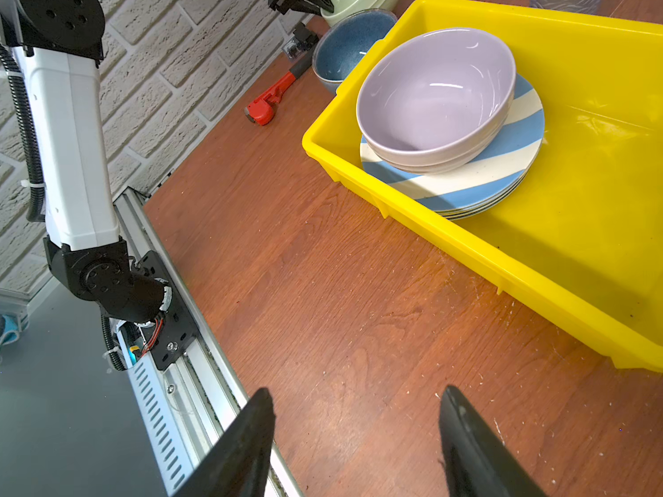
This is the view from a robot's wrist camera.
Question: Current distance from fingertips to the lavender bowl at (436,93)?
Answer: 33.8 centimeters

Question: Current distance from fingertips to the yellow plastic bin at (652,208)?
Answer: 34.6 centimeters

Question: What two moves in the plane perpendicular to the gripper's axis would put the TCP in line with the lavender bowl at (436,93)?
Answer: 9.8 centimeters to the right / 6.6 centimeters up

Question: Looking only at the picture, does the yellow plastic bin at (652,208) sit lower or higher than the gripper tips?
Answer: higher

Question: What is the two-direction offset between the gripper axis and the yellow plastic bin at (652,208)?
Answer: 28.4 centimeters to the right / 2.1 centimeters down

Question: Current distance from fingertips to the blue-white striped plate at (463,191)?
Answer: 26.1 centimeters

